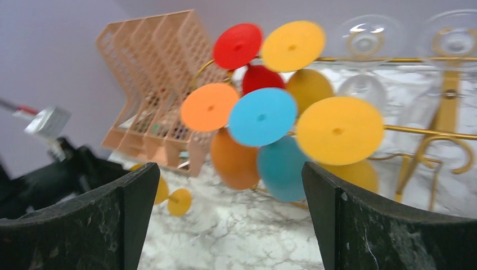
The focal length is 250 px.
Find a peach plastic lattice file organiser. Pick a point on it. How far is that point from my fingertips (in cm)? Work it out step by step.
Where the fingertips would meet: pixel (231, 167), depth ≈ 14.9 cm
Peach plastic lattice file organiser: pixel (151, 129), depth ≈ 71.9 cm
Ahead = object depth − fingertip depth = 71.9 − 14.9 = 57.0 cm
Right of the fingertips ≈ -25.5 cm
Down from the fingertips ≈ -4.1 cm
Total distance = √(ahead² + right² + down²) = √(57.0² + (-25.5)² + (-4.1)²) = 62.6 cm
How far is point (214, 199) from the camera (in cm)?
61.5
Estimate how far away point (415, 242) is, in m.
0.05
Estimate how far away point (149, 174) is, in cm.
13.4
